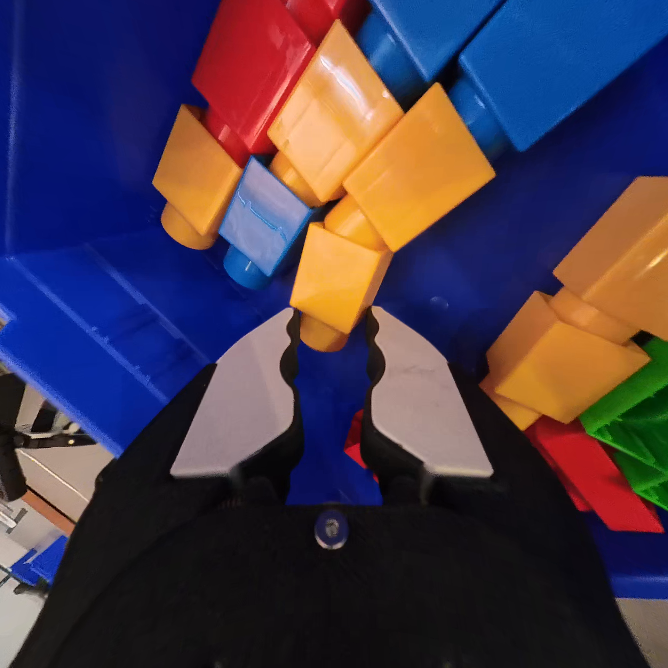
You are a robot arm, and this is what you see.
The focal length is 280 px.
[request] Is it the spot at pixel column 527, row 55 or the blue bin at column 90, row 325 that's closer to the camera?
[reply] the spot at pixel column 527, row 55
[request] The spot at pixel column 111, row 508 and the small orange block at column 336, row 278: which one is nearer to the camera?
[reply] the spot at pixel column 111, row 508
[request] Which is farther away in this picture, the spot at pixel column 2, row 545 or the red block at column 596, row 480?
[reply] the spot at pixel column 2, row 545
[request] Does the spot at pixel column 418, row 382 lie farther from the camera than the spot at pixel column 389, row 332?
[reply] nope
[request] i need the depth for the spot at pixel column 635, row 25
No need to be exact.
[reply] about 0.06 m
[request] What's the distance from my viewpoint to the spot at pixel column 37, row 25? No need to be exact.
[reply] about 0.07 m
